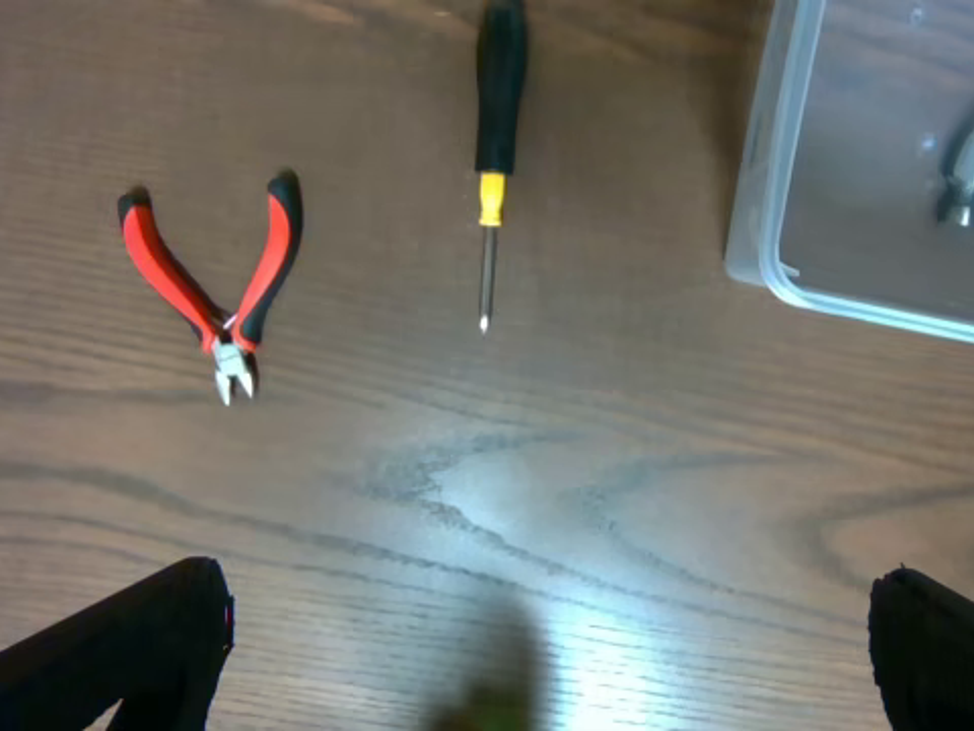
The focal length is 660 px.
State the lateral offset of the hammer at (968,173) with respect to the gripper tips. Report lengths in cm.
About 20.1 cm right.
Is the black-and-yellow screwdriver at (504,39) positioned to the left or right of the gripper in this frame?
From what I can see, left.
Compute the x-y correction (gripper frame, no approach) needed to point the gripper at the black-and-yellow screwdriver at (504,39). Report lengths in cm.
It's 2.3 cm left and 7.4 cm up.
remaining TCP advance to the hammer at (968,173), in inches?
Approximately 10.0 in.
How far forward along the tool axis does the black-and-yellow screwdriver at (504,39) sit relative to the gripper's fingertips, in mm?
268 mm from the fingertips.
